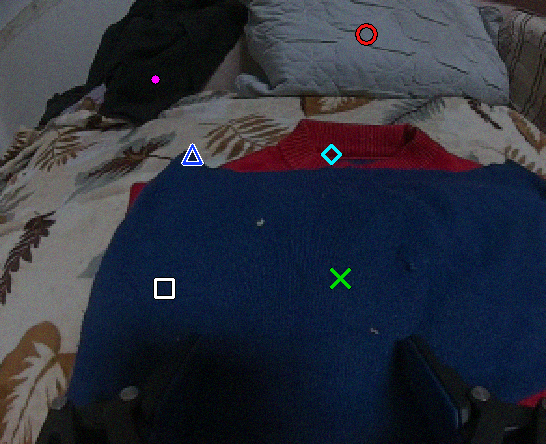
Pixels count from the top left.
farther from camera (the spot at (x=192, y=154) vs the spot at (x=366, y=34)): The spot at (x=366, y=34)
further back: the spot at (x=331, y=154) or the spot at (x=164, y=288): The spot at (x=331, y=154)
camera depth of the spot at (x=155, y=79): 41.9 centimeters
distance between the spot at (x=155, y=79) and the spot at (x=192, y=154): 31.9 centimeters
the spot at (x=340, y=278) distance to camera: 11.8 centimeters
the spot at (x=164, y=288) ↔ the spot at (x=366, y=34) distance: 45.4 centimeters
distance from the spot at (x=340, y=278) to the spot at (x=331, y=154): 15.4 centimeters
